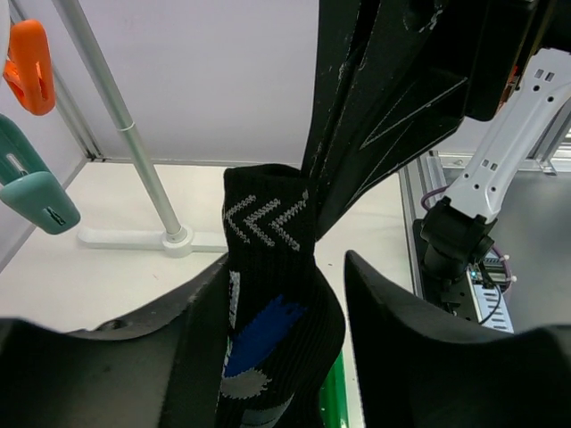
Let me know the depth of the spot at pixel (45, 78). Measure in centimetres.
16.7 cm.
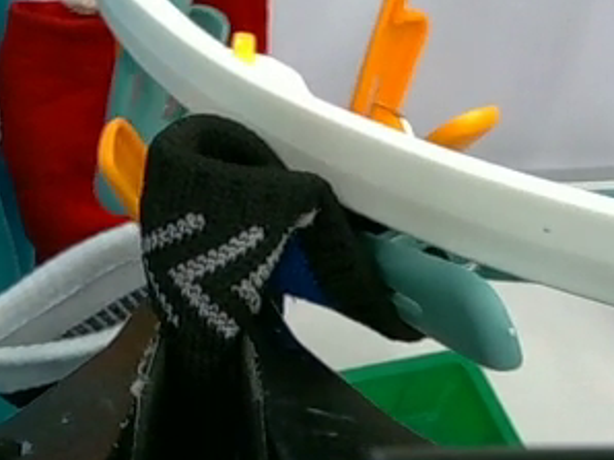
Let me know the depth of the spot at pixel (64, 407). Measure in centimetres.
8.7 cm.
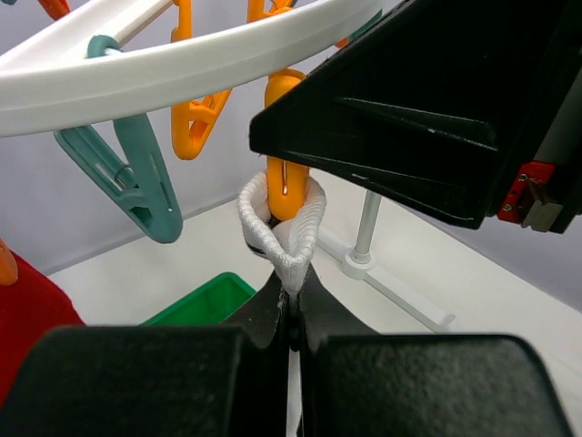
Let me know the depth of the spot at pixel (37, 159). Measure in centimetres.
52.1 cm.
